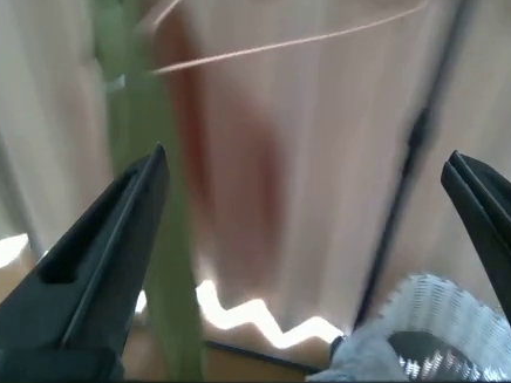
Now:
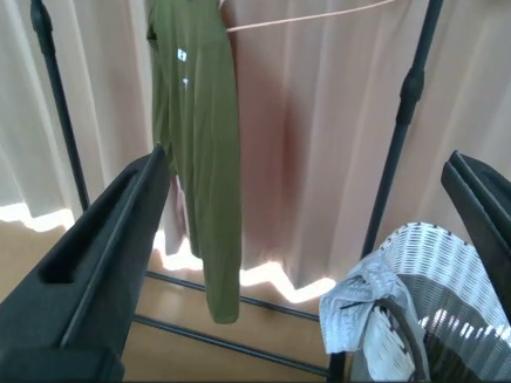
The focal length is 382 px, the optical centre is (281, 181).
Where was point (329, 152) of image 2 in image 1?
[318, 189]
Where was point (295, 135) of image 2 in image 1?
[278, 170]
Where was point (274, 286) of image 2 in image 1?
[258, 328]
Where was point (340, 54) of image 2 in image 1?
[330, 79]
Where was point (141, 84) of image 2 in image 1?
[92, 112]
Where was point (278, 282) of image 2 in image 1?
[262, 324]
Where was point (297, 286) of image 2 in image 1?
[284, 328]
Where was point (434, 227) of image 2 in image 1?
[442, 281]
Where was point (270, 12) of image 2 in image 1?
[242, 29]
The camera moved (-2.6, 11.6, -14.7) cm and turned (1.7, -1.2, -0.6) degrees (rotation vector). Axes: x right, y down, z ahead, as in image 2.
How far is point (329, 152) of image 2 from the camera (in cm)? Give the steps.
In image 1: (318, 189)
Lens distortion: small
Without the rotation = (318, 189) rotated by (-1.7, 1.2, 0.6) degrees = (326, 201)
Disparity in y = 201 - 152 = 49 px
Pixels from centre = 201 - 181 = 20 px
Depth = (focal length * move down - pixels from centre * move ahead) / disparity = (382 * 11.6 - 20 * (-14.7)) / 49 = (4431.2 - (-294)) / 49 = 4725.2 / 49 = 96.4 cm
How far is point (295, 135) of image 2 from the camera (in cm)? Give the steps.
In image 1: (278, 170)
Lens distortion: small
Without the rotation = (278, 170) rotated by (-1.7, 1.2, 0.6) degrees = (286, 181)
Disparity in y = 181 - 135 = 46 px
Pixels from centre = 181 - 181 = 0 px
Depth = (focal length * move down - pixels from centre * move ahead) / disparity = (382 * 11.6 - 0 * (-14.7)) / 46 = (4431.2 - 0) / 46 = 4431.2 / 46 = 96.3 cm
